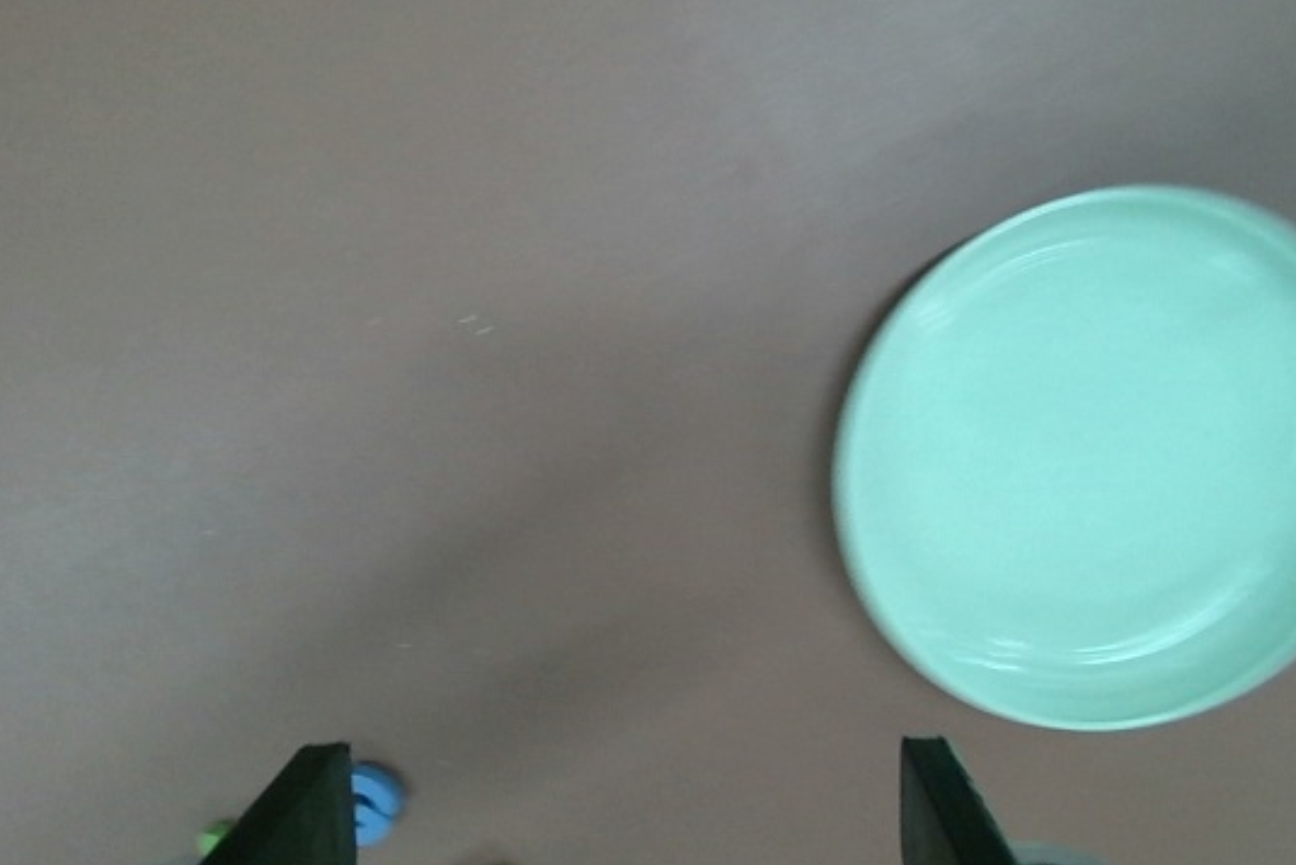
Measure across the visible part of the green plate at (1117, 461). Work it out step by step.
Actual span ≈ 19.9 cm
Edge pixels: (1119, 187), (1119, 728)
Span in pixels = 728 - 187 = 541 px
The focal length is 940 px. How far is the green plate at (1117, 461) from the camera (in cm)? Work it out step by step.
Depth = focal length · actual span / span in pixels = 940 · 19.9 / 541 = 34.6 cm
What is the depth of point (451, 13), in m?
0.330
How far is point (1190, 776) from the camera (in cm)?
38.2
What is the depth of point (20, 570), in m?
0.367
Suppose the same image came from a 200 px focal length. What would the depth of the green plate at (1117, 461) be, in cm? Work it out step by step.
Depth = focal length · actual span / span in pixels = 200 · 19.9 / 541 = 7.4 cm
